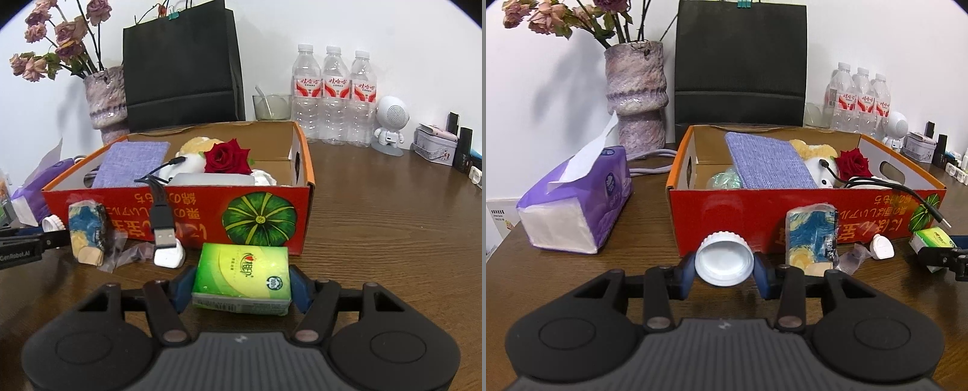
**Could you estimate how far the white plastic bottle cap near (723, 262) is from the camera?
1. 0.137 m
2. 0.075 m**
1

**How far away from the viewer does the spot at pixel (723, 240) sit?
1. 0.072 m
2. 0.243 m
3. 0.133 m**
3

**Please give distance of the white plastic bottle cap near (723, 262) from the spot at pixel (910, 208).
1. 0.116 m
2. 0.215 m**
2

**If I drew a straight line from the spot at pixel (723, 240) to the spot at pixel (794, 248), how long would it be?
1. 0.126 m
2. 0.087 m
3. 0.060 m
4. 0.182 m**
3

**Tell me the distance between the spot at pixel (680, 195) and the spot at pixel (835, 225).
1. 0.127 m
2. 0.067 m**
1

